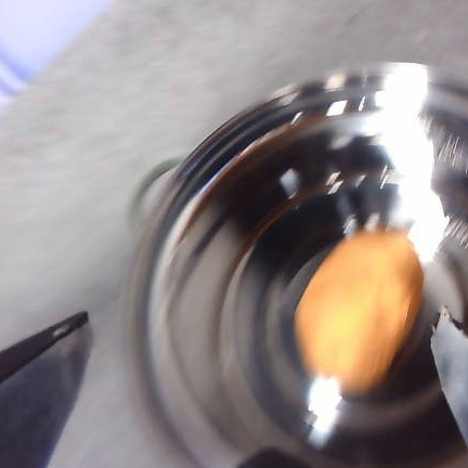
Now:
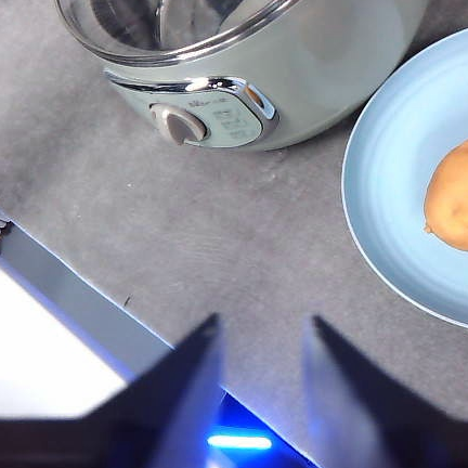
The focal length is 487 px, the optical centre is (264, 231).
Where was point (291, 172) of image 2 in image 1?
out of view
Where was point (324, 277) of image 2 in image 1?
out of view
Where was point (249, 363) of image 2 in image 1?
out of view
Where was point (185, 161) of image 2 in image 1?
hidden
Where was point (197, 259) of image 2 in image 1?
out of view
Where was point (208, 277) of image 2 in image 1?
out of view
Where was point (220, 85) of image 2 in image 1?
out of view
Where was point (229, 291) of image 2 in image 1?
out of view
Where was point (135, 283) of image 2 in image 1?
out of view
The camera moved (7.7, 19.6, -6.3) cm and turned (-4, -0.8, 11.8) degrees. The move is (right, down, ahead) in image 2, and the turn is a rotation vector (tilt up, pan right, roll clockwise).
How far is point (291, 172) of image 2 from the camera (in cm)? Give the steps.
In image 1: out of view, so can't triangulate
Depth by eye ≈ 38.0 cm
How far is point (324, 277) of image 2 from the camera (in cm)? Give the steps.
In image 1: out of view, so can't triangulate
Depth by eye ≈ 34.5 cm
